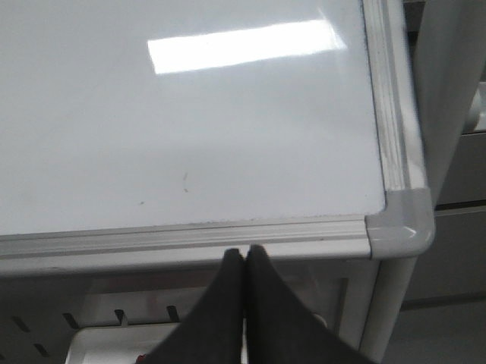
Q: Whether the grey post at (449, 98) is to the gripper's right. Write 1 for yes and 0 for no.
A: 1
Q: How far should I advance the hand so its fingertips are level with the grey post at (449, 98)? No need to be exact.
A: It's 0.07 m.
